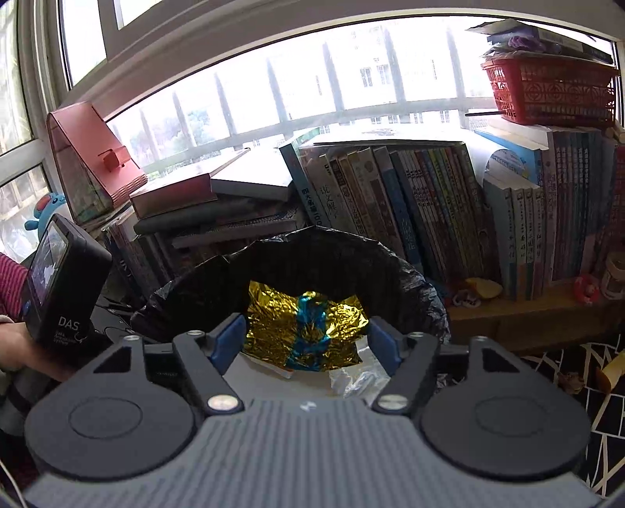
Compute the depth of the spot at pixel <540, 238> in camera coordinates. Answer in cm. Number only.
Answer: 27.8
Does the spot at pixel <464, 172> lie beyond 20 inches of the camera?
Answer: no
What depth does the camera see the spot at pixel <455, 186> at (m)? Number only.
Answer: 0.328
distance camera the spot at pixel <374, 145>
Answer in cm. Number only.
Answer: 33.4
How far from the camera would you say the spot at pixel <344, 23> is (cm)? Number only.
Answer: 35.3
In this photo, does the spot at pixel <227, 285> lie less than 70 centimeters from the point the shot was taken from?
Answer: yes
